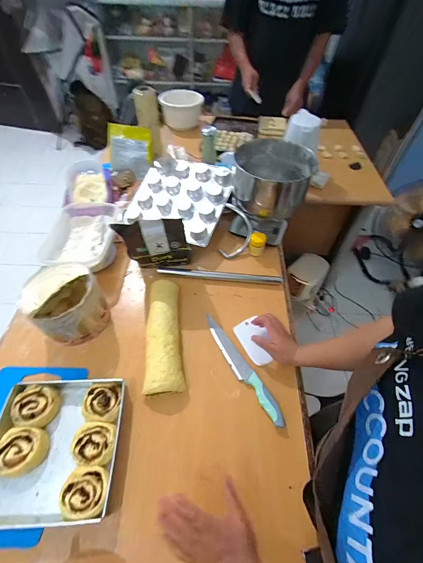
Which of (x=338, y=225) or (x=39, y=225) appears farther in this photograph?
(x=39, y=225)

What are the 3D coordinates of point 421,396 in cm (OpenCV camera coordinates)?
(19.2, 10.6, 24.4)

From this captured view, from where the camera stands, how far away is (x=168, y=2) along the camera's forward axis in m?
1.966

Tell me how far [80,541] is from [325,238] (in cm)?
136.3

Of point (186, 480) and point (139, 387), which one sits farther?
point (139, 387)

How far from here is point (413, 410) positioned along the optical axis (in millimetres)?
243

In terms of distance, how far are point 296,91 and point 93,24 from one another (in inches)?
58.60

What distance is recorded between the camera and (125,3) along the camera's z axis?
190.6cm

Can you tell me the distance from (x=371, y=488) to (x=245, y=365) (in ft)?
1.298

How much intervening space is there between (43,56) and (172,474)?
2.882 meters

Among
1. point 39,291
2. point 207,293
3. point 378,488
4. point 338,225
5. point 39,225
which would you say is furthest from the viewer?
point 39,225

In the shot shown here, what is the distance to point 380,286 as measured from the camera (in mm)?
1634

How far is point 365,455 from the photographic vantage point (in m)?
0.254

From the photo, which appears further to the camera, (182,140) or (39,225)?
(39,225)

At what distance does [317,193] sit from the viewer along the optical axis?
1042 millimetres

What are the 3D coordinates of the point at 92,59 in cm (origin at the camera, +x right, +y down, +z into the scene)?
(-92.6, -172.8, 207.5)

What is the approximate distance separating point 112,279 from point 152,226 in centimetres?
23.1

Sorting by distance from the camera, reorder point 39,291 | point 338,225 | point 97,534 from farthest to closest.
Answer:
point 338,225, point 39,291, point 97,534

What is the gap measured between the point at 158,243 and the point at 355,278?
1.447 m

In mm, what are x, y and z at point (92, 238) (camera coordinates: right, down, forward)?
(-359, -129, 805)

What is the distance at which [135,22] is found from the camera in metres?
2.034

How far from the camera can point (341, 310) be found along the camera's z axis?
5.070 ft

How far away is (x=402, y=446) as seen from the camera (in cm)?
23.4
